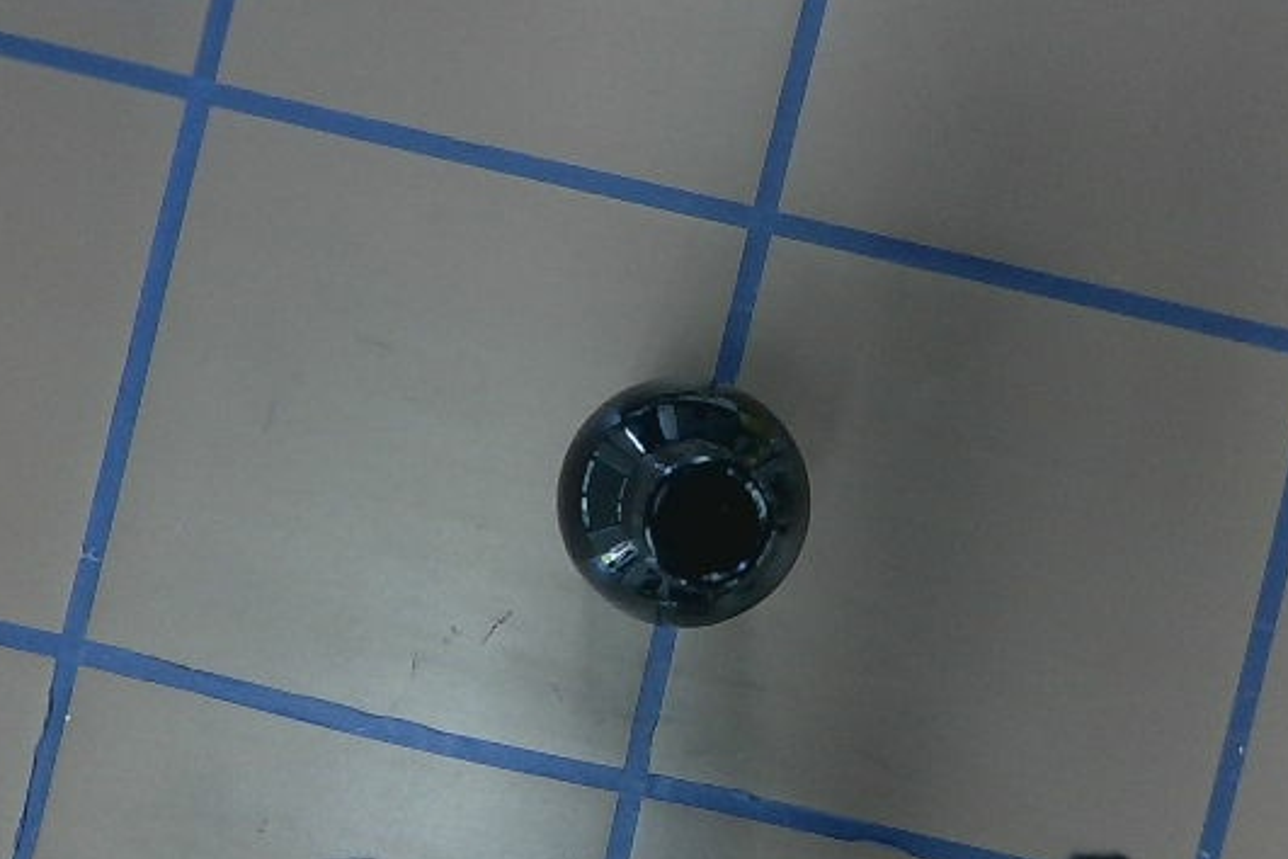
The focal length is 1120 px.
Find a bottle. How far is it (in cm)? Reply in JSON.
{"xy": [682, 491], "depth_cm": 22.1}
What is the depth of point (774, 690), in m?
0.47
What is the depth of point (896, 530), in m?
0.47
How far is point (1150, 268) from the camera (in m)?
0.47
